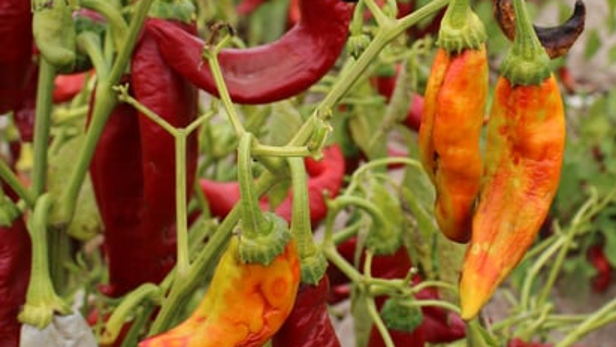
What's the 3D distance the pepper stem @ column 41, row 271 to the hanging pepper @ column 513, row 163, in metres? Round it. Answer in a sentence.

The vector from the pepper stem @ column 41, row 271 to the hanging pepper @ column 513, row 163 has a length of 0.23 metres.

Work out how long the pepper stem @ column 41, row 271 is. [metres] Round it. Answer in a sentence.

The actual length of the pepper stem @ column 41, row 271 is close to 0.06 metres.

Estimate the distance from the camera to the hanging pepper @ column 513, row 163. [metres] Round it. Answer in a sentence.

From where the picture was taken, the hanging pepper @ column 513, row 163 is about 0.74 metres away.

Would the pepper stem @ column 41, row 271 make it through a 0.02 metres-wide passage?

Yes

